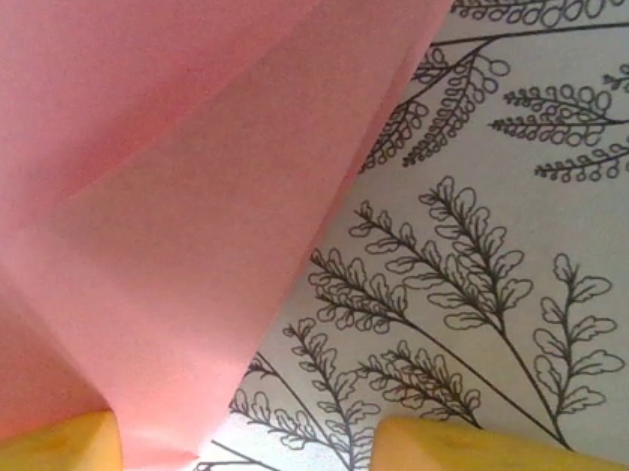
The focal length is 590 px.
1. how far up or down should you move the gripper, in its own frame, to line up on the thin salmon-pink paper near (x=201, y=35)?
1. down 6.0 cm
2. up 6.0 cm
2.
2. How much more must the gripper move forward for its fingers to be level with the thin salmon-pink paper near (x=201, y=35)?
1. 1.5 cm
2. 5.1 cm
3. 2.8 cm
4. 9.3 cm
1.
